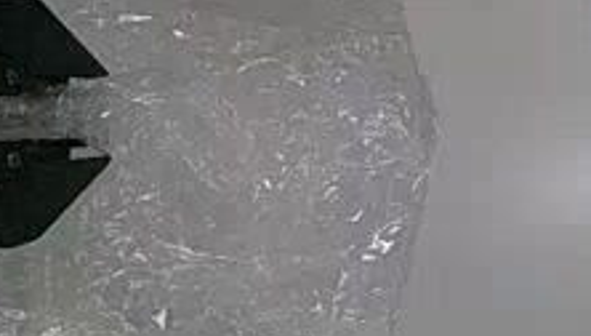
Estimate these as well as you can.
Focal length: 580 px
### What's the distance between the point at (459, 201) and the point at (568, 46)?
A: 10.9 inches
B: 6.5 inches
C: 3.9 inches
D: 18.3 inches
B

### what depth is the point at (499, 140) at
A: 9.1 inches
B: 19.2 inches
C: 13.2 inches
C

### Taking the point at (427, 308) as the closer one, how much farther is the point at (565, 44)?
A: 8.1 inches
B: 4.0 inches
B

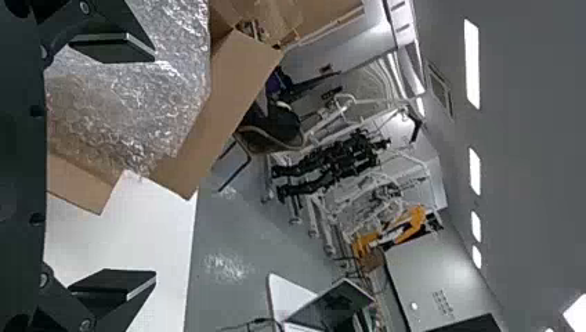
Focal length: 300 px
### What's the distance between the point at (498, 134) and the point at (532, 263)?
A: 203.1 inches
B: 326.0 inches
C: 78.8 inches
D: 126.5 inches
C

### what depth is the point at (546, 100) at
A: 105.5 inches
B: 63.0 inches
A

